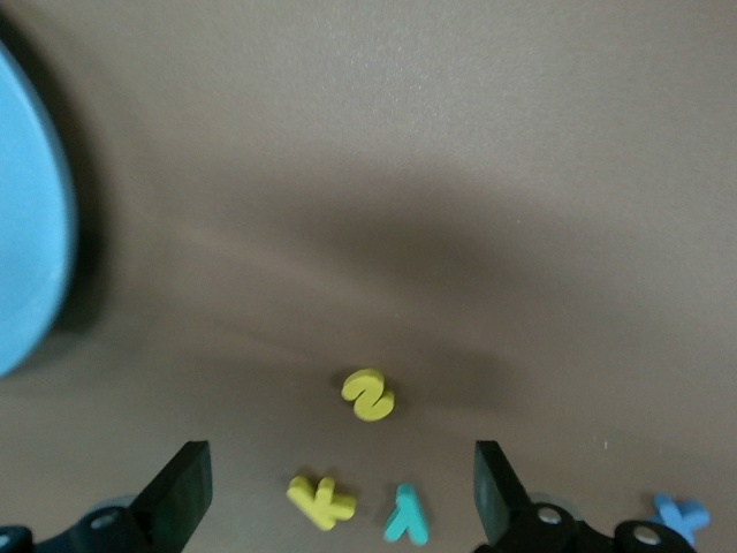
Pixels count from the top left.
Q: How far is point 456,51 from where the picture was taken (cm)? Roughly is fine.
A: 17 cm
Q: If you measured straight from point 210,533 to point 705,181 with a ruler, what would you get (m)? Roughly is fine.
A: 0.31 m
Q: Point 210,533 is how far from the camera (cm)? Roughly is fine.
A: 26 cm
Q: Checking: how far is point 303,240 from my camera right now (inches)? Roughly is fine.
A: 8 in
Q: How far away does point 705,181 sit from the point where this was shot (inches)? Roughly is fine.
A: 7 in
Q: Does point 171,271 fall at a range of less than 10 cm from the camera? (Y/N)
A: N
